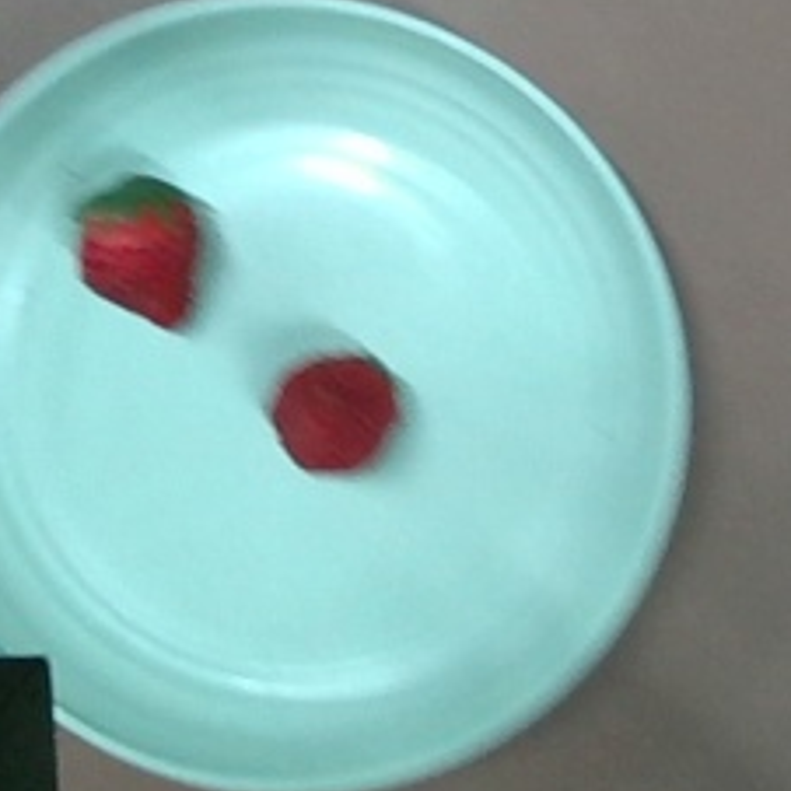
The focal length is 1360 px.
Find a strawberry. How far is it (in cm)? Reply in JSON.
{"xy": [134, 232], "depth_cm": 32.7}
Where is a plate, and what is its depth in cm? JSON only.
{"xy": [253, 621], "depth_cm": 35.5}
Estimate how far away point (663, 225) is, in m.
0.35
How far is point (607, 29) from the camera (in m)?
0.35
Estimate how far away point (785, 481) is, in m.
0.36
